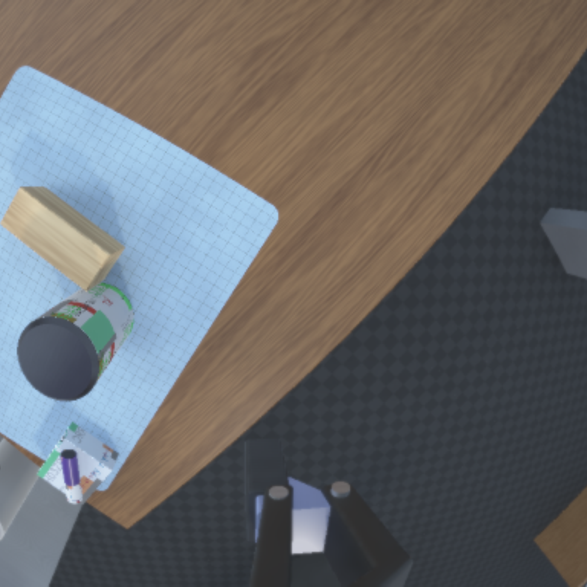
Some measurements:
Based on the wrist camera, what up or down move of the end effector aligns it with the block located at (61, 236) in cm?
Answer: Roughly 5.5 cm up.
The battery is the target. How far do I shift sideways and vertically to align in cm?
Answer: 13.2 cm to the left and 19.1 cm down in the gripper's own frame.
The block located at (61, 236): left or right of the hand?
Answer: Confirmed: left.
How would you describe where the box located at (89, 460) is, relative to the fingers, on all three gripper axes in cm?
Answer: The move is 11.4 cm to the left, 18.1 cm down and 23.5 cm forward.
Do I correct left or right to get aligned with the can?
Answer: Going by the photo, left.
